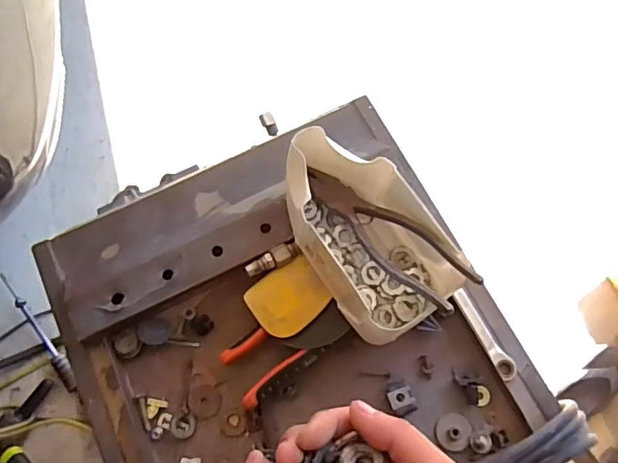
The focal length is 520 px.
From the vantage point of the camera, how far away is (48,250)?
1.708ft

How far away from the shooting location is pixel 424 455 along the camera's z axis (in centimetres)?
26.2

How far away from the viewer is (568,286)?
145.9 centimetres

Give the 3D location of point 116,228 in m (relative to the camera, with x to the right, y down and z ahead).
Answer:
(-0.201, -0.003, 0.540)

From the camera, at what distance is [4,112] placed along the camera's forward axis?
4.113ft

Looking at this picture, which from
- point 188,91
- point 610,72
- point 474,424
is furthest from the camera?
point 188,91

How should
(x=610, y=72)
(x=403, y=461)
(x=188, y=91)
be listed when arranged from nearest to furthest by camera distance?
(x=403, y=461) → (x=610, y=72) → (x=188, y=91)

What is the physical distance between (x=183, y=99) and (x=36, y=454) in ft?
3.652

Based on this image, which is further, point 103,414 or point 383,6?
point 383,6

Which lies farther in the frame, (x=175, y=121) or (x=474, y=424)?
(x=175, y=121)

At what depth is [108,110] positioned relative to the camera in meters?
1.666

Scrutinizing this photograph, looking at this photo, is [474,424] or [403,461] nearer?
[403,461]

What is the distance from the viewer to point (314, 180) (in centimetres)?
47.2

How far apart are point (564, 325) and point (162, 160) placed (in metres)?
1.291

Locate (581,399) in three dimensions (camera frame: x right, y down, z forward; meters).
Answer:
(0.674, 0.416, 1.284)

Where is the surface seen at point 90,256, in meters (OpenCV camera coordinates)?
(-0.221, 0.026, 0.525)

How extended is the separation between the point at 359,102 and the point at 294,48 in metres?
1.341

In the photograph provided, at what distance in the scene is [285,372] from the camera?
0.449 metres

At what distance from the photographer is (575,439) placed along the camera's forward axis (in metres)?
0.447

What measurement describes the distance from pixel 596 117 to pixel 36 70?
5.063 feet

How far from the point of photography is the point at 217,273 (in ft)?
1.561

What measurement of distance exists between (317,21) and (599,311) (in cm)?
128.6

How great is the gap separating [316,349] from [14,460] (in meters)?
0.936
